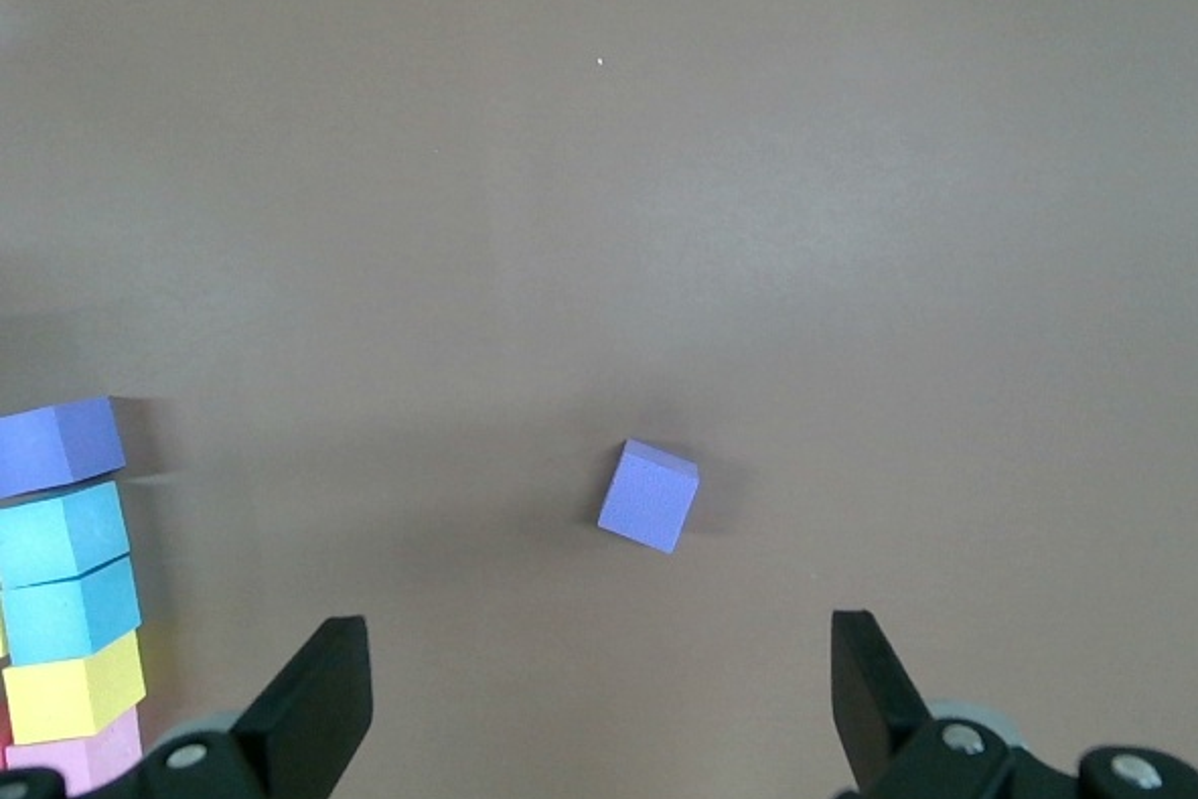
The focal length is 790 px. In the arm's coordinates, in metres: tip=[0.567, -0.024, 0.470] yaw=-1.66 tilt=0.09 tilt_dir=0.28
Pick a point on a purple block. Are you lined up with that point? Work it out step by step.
Purple block: pixel (655, 485)
Going straight down, the gripper lands at: (653, 395)
Gap right in the picture: about 0.003 m
Gap up in the picture: about -0.062 m
Picture right, in the arm's axes = (cos(yaw), sin(yaw)) = (cos(-1.66), sin(-1.66)) = (-0.089, -0.996)
Picture up, in the arm's axes = (-sin(yaw), cos(yaw)) = (0.996, -0.089)
Move = gap right * picture right + gap up * picture up = 0.003 * (-0.089, -0.996) + (-0.062) * (0.996, -0.089) = (-0.062, 0.003) m
Target = tip + move = (0.567, -0.024) + (-0.062, 0.003) = (0.505, -0.021) m
Distance to move = sqrt((-0.062)^2 + 0.003^2) = 0.062 m
Lined up (within 0.02 m)? 0.062 >= 0.02, so no
